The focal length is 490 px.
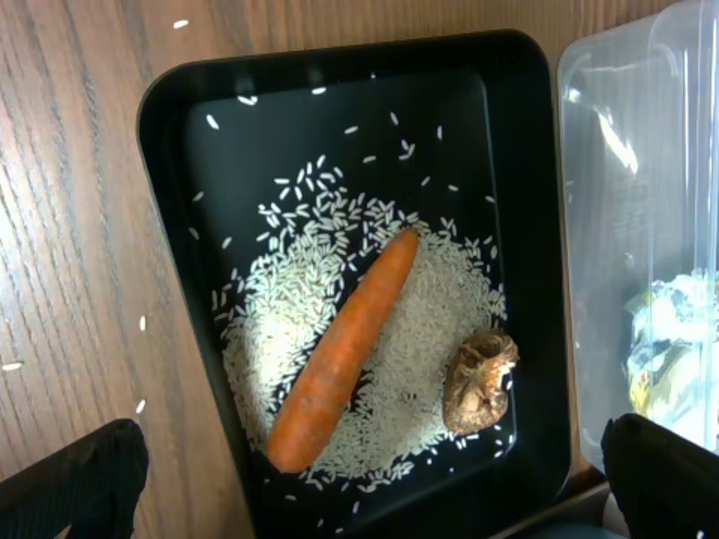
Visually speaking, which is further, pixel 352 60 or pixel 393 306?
pixel 393 306

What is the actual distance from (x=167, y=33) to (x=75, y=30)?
1.31 inches

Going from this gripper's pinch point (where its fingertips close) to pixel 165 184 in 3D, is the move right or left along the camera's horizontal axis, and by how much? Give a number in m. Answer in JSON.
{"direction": "left", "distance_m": 0.084}

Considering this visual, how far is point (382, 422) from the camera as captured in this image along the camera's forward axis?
10.99 inches

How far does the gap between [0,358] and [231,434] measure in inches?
4.10

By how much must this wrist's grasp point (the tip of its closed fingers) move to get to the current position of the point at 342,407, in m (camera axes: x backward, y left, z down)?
(-0.149, 0.011, 0.036)

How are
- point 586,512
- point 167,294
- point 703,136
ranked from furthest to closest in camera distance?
point 586,512 > point 703,136 > point 167,294

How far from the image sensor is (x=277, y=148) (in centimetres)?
22.8

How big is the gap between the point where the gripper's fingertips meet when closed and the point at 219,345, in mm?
157

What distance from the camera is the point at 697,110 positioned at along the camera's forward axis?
317 millimetres

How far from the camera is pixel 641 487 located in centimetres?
8.2

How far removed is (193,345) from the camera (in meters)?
0.23

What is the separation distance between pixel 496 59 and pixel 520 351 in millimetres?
169

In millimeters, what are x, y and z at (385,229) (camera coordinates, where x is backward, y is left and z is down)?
(-255, -14, -21)

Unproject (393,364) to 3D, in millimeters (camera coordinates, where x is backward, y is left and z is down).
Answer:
(-273, -19, 53)

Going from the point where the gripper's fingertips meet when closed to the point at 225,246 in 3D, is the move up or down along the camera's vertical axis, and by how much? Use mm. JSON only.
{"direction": "up", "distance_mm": 45}

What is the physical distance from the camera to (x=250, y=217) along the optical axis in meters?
0.23

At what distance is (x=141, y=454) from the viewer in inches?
3.81

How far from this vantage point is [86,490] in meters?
0.08

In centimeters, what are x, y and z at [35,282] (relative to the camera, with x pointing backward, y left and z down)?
(-20.6, 13.5, 0.5)

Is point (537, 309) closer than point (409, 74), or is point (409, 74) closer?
point (409, 74)

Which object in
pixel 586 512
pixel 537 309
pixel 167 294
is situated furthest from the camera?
pixel 586 512

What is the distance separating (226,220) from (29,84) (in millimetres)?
90

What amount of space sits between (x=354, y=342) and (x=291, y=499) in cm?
10.2

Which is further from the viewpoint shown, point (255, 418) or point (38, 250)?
point (255, 418)

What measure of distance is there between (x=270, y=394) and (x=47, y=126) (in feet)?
0.50

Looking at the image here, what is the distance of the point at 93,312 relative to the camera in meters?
0.22
